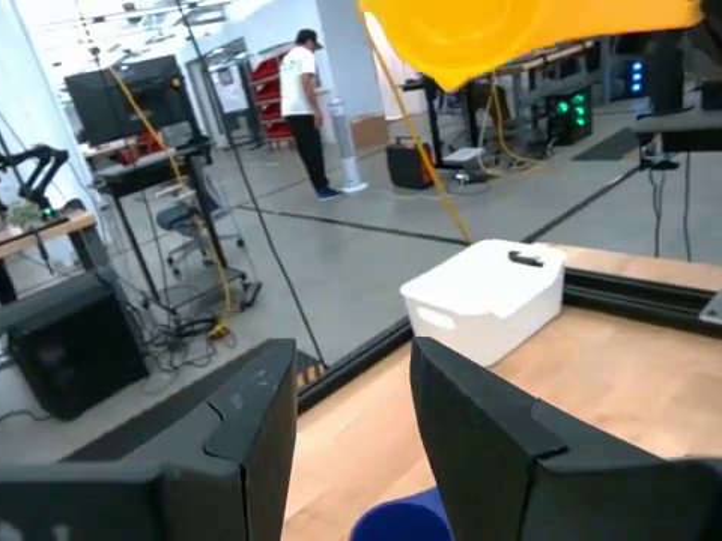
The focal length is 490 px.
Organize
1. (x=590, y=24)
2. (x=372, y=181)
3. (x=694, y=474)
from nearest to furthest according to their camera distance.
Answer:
(x=694, y=474) < (x=590, y=24) < (x=372, y=181)

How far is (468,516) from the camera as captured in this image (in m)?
0.083

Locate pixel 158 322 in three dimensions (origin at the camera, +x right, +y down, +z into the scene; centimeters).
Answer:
(-134.0, 34.3, 310.7)

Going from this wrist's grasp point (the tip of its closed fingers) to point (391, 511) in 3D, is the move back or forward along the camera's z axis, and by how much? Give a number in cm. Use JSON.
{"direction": "forward", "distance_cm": 26.2}

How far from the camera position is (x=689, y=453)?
0.441m

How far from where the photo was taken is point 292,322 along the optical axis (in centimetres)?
287.6

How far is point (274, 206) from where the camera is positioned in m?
5.066

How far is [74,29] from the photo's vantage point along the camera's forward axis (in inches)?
129.97

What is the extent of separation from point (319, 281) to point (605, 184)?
219.8 cm

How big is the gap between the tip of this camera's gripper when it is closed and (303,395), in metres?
0.507

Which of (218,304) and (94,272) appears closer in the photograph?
(94,272)

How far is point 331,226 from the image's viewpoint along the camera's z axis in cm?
421.9

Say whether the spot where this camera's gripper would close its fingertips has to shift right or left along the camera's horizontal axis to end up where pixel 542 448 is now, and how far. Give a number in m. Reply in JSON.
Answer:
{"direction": "right", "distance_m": 0.022}

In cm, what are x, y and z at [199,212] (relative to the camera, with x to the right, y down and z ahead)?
(-111.8, -40.0, 327.2)

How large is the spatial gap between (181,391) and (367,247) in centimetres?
170.3

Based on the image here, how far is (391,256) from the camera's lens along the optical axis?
3333 mm

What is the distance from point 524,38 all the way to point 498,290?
537 millimetres

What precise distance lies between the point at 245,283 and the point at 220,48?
3.104 m

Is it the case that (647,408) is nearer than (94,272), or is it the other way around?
(647,408)

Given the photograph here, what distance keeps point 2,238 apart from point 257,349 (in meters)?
1.394

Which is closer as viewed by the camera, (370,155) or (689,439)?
(689,439)

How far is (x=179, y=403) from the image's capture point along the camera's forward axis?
7.627ft

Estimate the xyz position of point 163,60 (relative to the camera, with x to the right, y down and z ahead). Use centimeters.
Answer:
(-114.1, -121.0, 270.9)

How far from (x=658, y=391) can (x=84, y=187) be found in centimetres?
327.4

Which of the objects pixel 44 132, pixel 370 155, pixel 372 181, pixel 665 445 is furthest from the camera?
pixel 370 155

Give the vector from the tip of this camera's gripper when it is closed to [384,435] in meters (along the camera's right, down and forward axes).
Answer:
(0.024, 0.159, 0.421)

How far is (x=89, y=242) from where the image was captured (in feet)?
8.850
